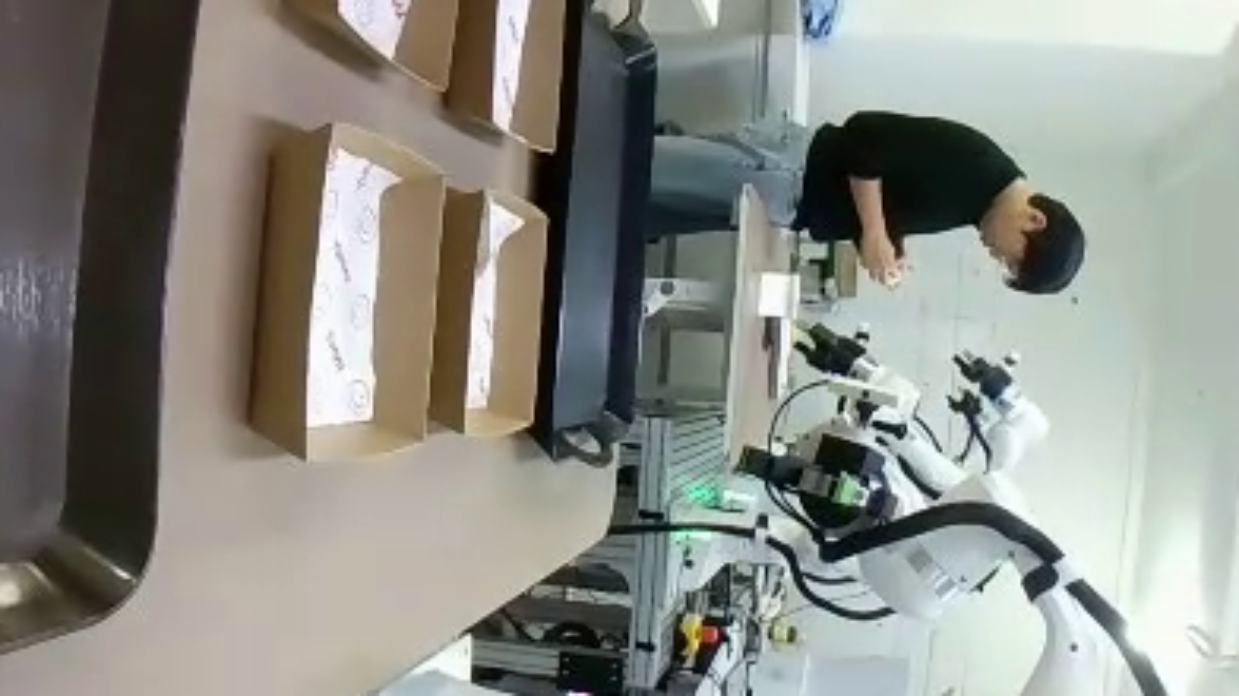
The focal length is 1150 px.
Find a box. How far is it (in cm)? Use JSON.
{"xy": [415, 204], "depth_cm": 59.0}
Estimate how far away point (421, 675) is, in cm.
105.1
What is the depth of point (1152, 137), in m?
4.58
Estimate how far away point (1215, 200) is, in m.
4.09
